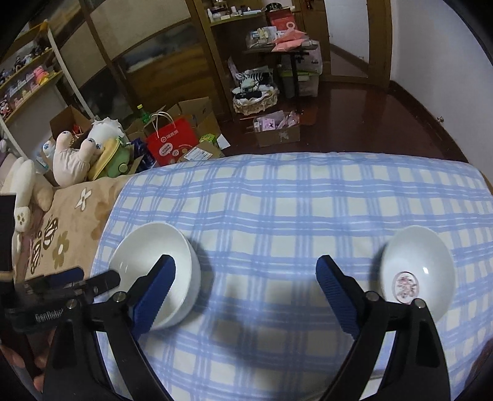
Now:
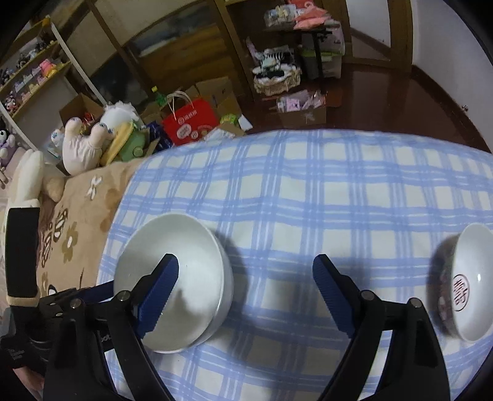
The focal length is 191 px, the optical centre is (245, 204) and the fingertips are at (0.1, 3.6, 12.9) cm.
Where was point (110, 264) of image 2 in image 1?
[101, 266]
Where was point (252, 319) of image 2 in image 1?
[216, 305]
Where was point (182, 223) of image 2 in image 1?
[162, 231]
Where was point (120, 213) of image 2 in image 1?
[109, 223]
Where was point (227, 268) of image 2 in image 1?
[196, 266]
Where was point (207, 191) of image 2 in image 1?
[183, 205]
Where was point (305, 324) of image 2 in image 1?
[257, 309]
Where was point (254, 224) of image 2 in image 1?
[218, 232]
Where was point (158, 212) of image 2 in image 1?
[142, 223]
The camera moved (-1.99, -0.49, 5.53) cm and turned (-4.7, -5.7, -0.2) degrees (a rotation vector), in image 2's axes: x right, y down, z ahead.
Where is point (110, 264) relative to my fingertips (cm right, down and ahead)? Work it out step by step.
Match in image 1: (101, 266)
Lens distortion: too large to triangulate
Depth: about 23.1 cm
Right of the camera: about -21.2 cm
Down from the camera: about 9.3 cm
Offset = (right, down, depth) - fingertips = (-21.2, 9.3, 23.1) - (0.1, 3.6, 12.9) = (-21.3, 5.7, 10.2) cm
Between the fingers? no
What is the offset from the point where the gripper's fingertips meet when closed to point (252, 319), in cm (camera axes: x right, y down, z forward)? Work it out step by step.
Match in image 1: (216, 305)
Lens distortion: noticeable, but triangulation still works here
Without the rotation = (216, 305) rotated by (4.7, 5.7, 0.2) degrees = (236, 285)
Disparity in y = 285 - 319 = -34 px
Pixels from centre = 285 - 204 = 81 px
Depth = (focal length * move down - pixels from centre * move ahead) / disparity = (191 * (-0.49) - 81 * 5.53) / (-34) = (-93.59 - 447.93) / (-34) = -541.52 / (-34) = 15.9 cm
Right of the camera: about 0.6 cm
Down from the camera: about 11.0 cm
Offset = (right, down, depth) - fingertips = (0.6, 11.0, 15.9) - (0.1, 3.6, 12.9) = (0.5, 7.4, 3.0) cm
Between the fingers? no
